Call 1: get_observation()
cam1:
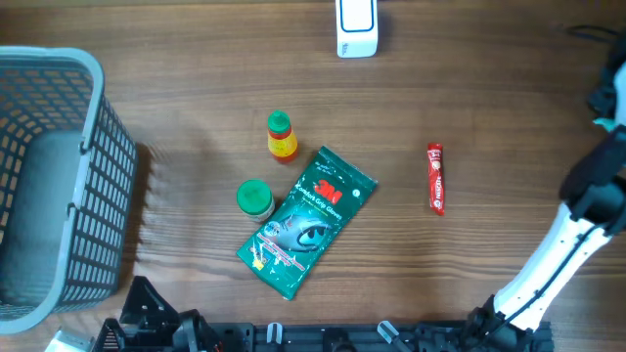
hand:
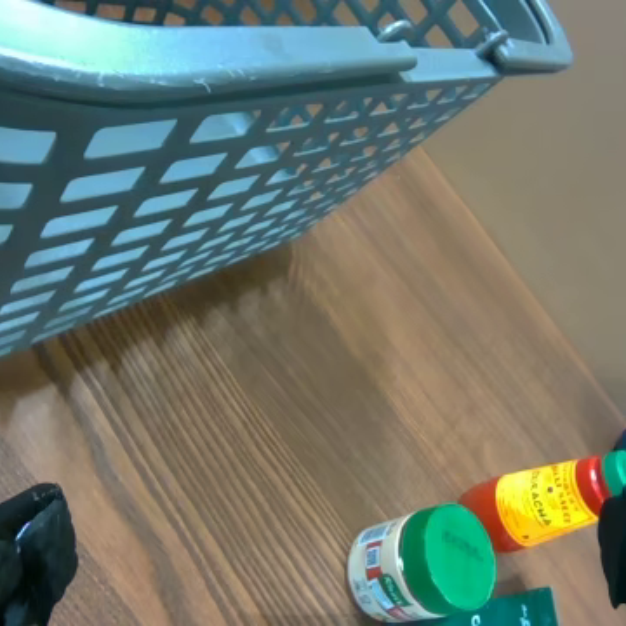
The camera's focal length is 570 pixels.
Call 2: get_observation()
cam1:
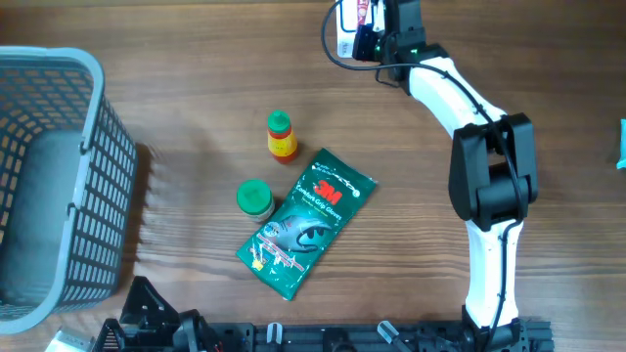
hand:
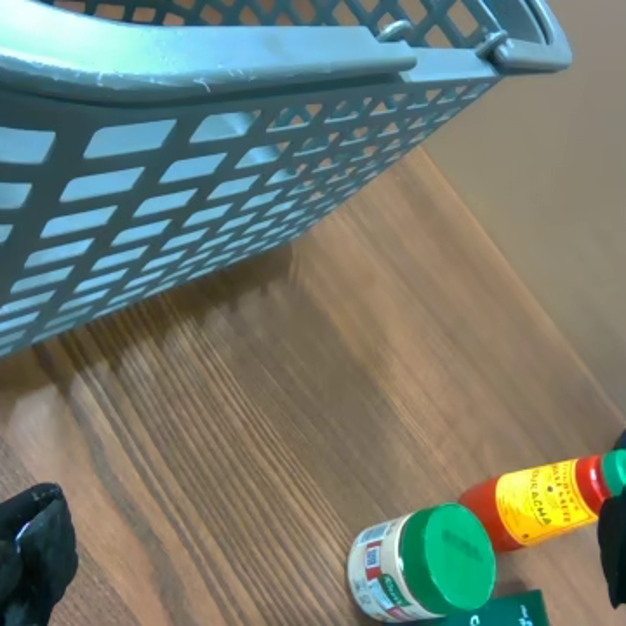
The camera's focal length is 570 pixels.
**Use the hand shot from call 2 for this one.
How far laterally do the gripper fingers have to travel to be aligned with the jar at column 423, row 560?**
0.048 m right

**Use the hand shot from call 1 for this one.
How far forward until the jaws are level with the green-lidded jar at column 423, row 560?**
0.173 m

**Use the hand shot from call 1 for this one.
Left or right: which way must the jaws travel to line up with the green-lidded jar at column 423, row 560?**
Right

